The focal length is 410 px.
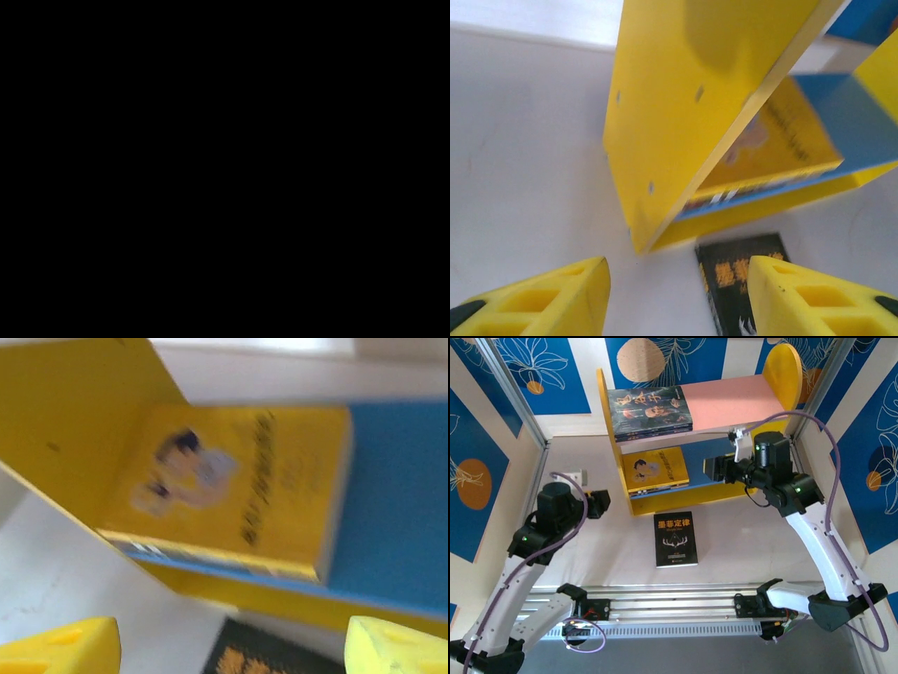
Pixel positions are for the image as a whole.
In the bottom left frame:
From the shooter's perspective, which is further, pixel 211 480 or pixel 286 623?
pixel 286 623

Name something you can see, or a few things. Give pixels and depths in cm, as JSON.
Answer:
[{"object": "yellow book", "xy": [239, 490], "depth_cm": 34.5}]

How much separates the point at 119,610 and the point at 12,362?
1.174 feet

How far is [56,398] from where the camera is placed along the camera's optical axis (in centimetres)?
33.3

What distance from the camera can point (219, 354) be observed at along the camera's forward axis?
0.765 m

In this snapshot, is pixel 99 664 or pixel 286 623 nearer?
pixel 99 664

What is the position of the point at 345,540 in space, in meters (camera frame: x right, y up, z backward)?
(0.099, -0.027, -0.335)

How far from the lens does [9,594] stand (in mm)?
647

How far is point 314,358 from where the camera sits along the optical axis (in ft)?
2.183

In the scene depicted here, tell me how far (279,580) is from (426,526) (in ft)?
0.398

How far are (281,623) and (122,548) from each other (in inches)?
7.73

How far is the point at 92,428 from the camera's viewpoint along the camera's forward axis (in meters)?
0.371

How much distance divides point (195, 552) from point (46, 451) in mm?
146

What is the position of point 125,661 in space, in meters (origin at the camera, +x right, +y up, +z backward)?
(-0.121, -0.193, -0.513)

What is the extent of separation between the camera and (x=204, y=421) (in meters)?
0.394

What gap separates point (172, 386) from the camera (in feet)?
1.539

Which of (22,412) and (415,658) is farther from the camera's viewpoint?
(22,412)

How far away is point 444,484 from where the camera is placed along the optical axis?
32.4cm
